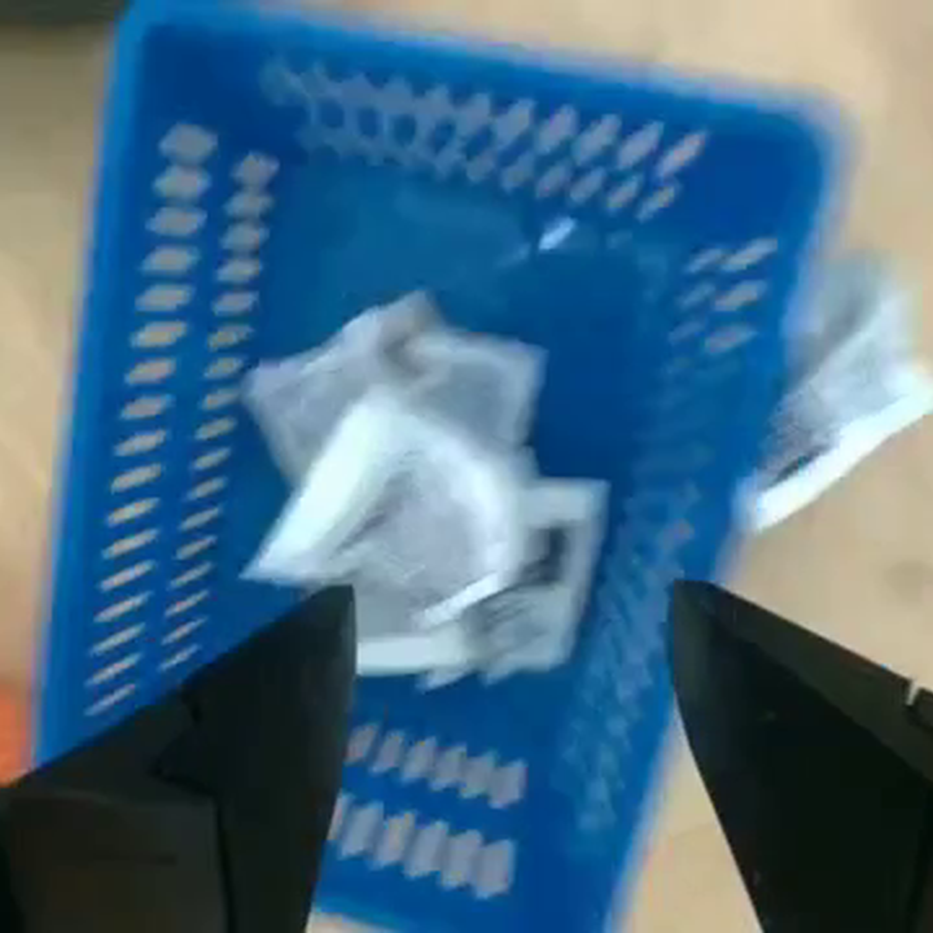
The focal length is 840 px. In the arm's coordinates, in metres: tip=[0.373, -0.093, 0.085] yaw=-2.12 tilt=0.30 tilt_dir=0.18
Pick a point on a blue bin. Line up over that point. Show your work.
Blue bin: at (193, 390)
Going straight down, the gripper lands at: (544, 517)
Gap right in the image ~ -0.072 m
Gap up in the image ~ 0.025 m
Image right, in the arm's axes = (cos(yaw), sin(yaw)) = (cos(-2.12), sin(-2.12)) = (-0.522, -0.853)
Image up, in the arm's axes = (-sin(yaw), cos(yaw)) = (0.853, -0.522)
Move = gap right * image right + gap up * image up = -0.072 * (-0.522, -0.853) + 0.025 * (0.853, -0.522) = (0.059, 0.048) m
Target = tip + move = (0.373, -0.093) + (0.059, 0.048) = (0.432, -0.045) m
Distance to move = sqrt(0.059**2 + 0.048**2) = 0.076 m
Lined up before the move (within 0.02 m)? 0.076 >= 0.02, so no
